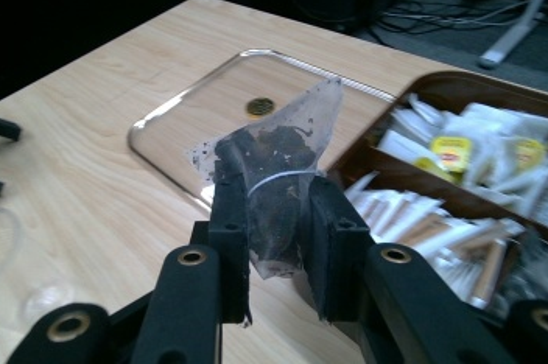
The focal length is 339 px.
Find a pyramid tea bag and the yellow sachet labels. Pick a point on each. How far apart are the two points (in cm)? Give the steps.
Pyramid tea bag: at (274, 173), depth ≈ 10.1 cm
Yellow sachet labels: at (452, 151), depth ≈ 27.8 cm
Difference in the image plane ≈ 16.5 cm
Depth difference = 27.8 - 10.1 = 17.7 cm
Straight-line distance = sqrt(difference in the image plane^2 + depth difference^2) = sqrt(16.5^2 + 17.7^2) = 24.2 cm
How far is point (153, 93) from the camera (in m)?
0.462
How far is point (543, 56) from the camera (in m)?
1.435
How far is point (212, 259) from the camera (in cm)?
7.0
